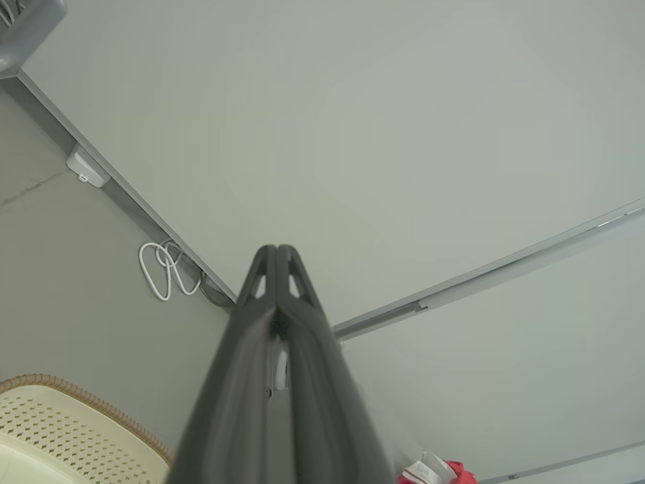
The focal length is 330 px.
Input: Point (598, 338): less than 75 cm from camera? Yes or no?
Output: no
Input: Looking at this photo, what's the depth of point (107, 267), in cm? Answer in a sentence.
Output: The depth is 65.0 cm.
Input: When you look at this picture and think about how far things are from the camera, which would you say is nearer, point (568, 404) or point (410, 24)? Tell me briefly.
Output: Point (410, 24), it seems.
